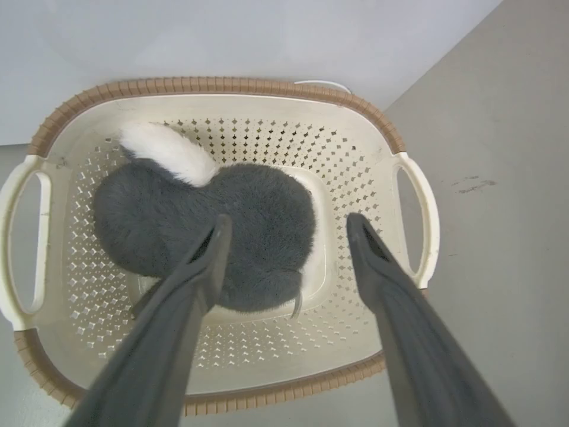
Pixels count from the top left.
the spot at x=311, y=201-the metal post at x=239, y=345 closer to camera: No metal post in this image
distance from camera to the cream basket at x=216, y=85 (cm): 23.4
the spot at x=255, y=401 → the spot at x=558, y=277 length (cm): 52.0
